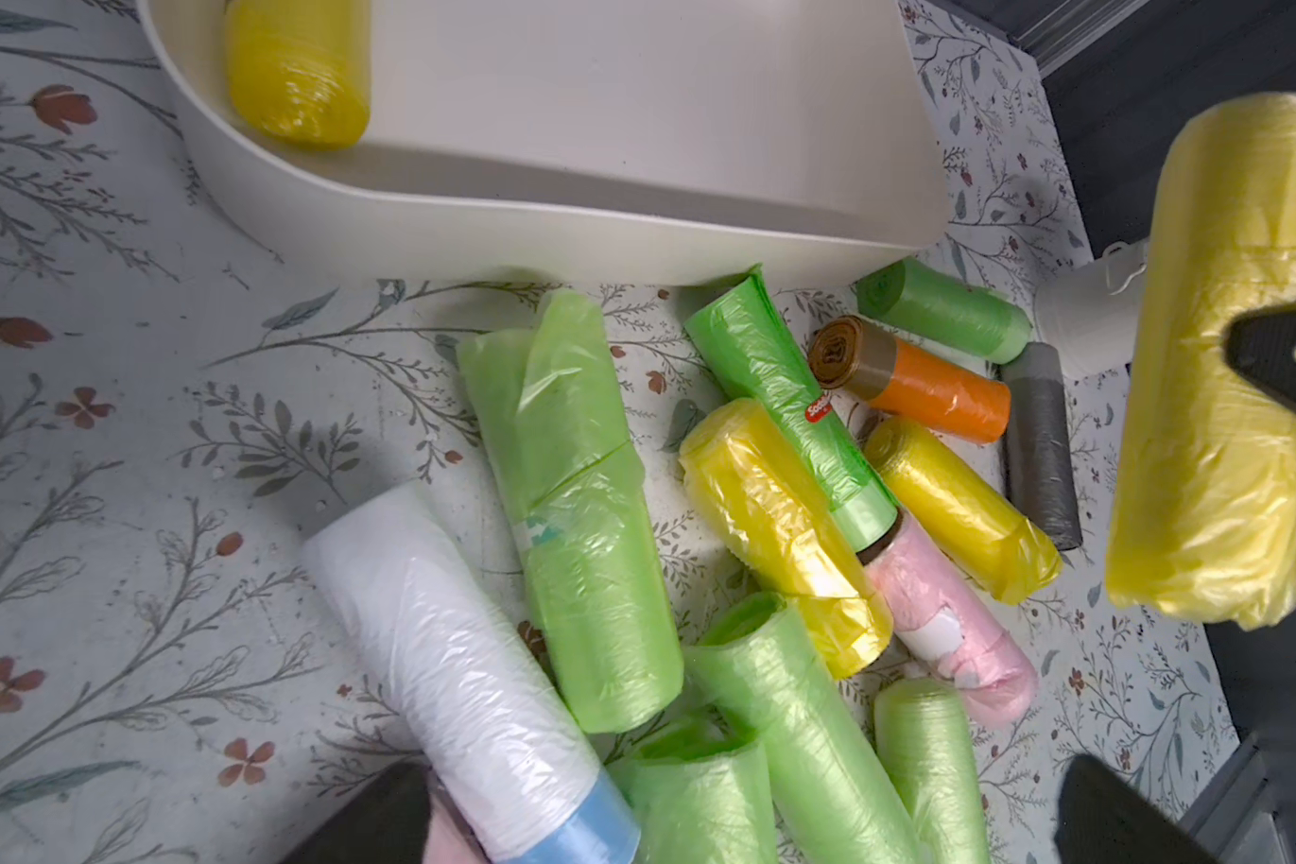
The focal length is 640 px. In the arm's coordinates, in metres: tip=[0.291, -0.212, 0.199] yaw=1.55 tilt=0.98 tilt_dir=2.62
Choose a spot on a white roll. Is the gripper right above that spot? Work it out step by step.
White roll: pixel (471, 693)
Spot straight below the gripper: (482, 732)
Error right in the picture ~ -0.005 m
Error up in the picture ~ 0.011 m
Picture right, in the arm's axes = (cos(yaw), sin(yaw)) = (cos(1.55), sin(1.55)) = (0.021, 1.000)
Picture up, in the arm's axes = (-sin(yaw), cos(yaw)) = (-1.000, 0.021)
Move = error right * picture right + error up * picture up = -0.005 * (0.021, 1.000) + 0.011 * (-1.000, 0.021) = (-0.011, -0.005) m
New position = tip + move = (0.291, -0.212) + (-0.011, -0.005) = (0.280, -0.217) m
Distance to move = sqrt((-0.011)**2 + (-0.005)**2) = 0.012 m
Lined up (within 0.02 m)? 0.012 < 0.02, so yes
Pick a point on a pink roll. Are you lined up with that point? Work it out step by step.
Pink roll: pixel (950, 630)
Spot straight below the gripper: (482, 732)
Error right in the picture ~ 0.238 m
Error up in the picture ~ 0.036 m
Picture right, in the arm's axes = (cos(yaw), sin(yaw)) = (cos(1.55), sin(1.55)) = (0.021, 1.000)
Picture up, in the arm's axes = (-sin(yaw), cos(yaw)) = (-1.000, 0.021)
Move = error right * picture right + error up * picture up = 0.238 * (0.021, 1.000) + 0.036 * (-1.000, 0.021) = (-0.031, 0.239) m
New position = tip + move = (0.291, -0.212) + (-0.031, 0.239) = (0.260, 0.027) m
Distance to move = sqrt((-0.031)**2 + 0.239**2) = 0.241 m
Lined up (within 0.02 m)? 0.241 >= 0.02, so no
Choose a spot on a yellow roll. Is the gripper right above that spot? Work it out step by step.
Yellow roll: pixel (1215, 464)
Spot straight below the gripper: (482, 732)
Error right in the picture ~ 0.157 m
Error up in the picture ~ 0.069 m
Picture right, in the arm's axes = (cos(yaw), sin(yaw)) = (cos(1.55), sin(1.55)) = (0.021, 1.000)
Picture up, in the arm's axes = (-sin(yaw), cos(yaw)) = (-1.000, 0.021)
Move = error right * picture right + error up * picture up = 0.157 * (0.021, 1.000) + 0.069 * (-1.000, 0.021) = (-0.066, 0.158) m
New position = tip + move = (0.291, -0.212) + (-0.066, 0.158) = (0.225, -0.054) m
Distance to move = sqrt((-0.066)**2 + 0.158**2) = 0.171 m
Lined up (within 0.02 m)? 0.171 >= 0.02, so no
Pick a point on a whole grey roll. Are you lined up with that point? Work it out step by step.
Whole grey roll: pixel (1038, 452)
Spot straight below the gripper: (482, 732)
Error right in the picture ~ 0.370 m
Error up in the picture ~ 0.157 m
Picture right, in the arm's axes = (cos(yaw), sin(yaw)) = (cos(1.55), sin(1.55)) = (0.021, 1.000)
Picture up, in the arm's axes = (-sin(yaw), cos(yaw)) = (-1.000, 0.021)
Move = error right * picture right + error up * picture up = 0.370 * (0.021, 1.000) + 0.157 * (-1.000, 0.021) = (-0.149, 0.373) m
New position = tip + move = (0.291, -0.212) + (-0.149, 0.373) = (0.142, 0.161) m
Distance to move = sqrt((-0.149)**2 + 0.373**2) = 0.402 m
Lined up (within 0.02 m)? 0.402 >= 0.02, so no
